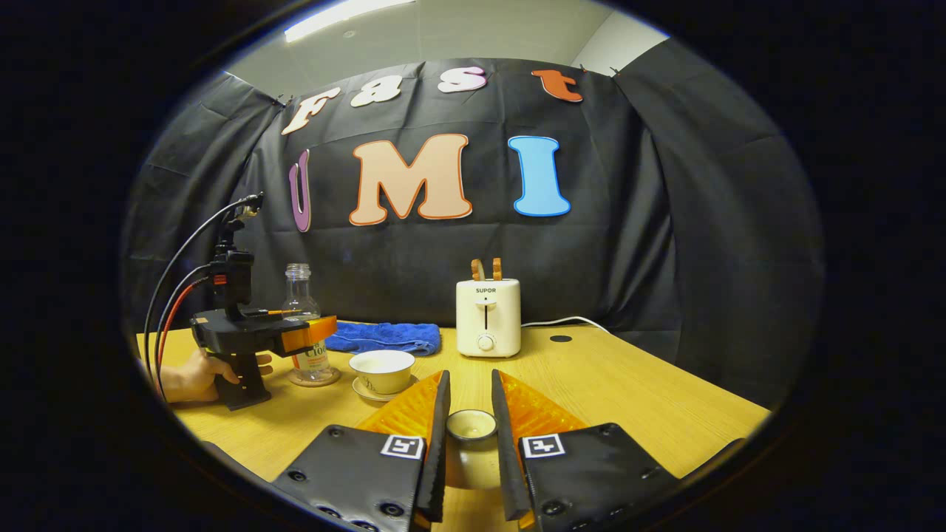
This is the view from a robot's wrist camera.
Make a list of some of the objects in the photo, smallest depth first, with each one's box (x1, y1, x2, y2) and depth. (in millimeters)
white bowl: [349, 350, 415, 395]; 247 mm
white toaster: [456, 279, 521, 358]; 432 mm
blue towel: [325, 322, 440, 356]; 480 mm
blue letter I: [508, 136, 571, 216]; 631 mm
orange letter M: [350, 134, 472, 225]; 645 mm
purple letter U: [289, 149, 311, 233]; 665 mm

